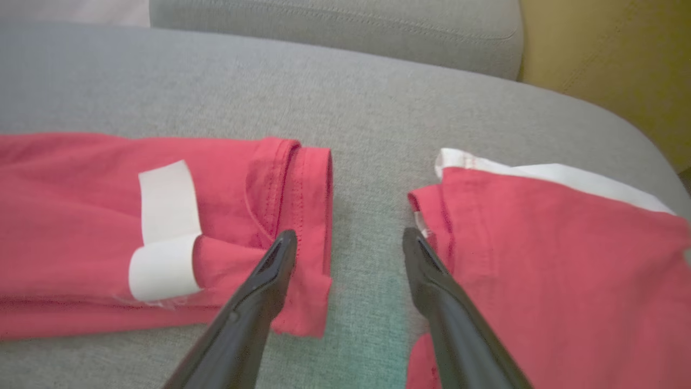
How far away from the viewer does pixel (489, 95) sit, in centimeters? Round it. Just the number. 23
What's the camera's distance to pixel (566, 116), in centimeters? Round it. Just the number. 23
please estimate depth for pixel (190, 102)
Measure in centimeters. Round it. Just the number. 19
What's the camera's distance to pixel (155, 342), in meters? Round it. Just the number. 0.12
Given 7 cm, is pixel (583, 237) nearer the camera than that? No.
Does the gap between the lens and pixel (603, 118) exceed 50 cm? No.
